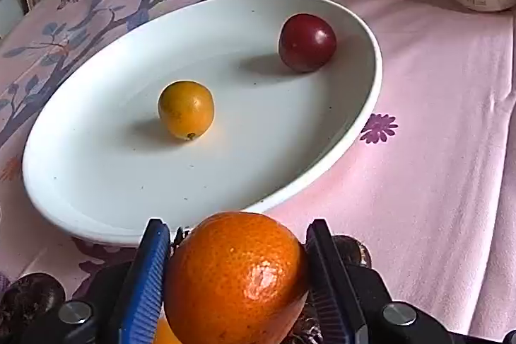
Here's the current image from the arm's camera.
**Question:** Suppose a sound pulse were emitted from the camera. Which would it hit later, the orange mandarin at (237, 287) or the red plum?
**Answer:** the red plum

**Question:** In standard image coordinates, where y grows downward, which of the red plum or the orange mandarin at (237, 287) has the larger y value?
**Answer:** the orange mandarin

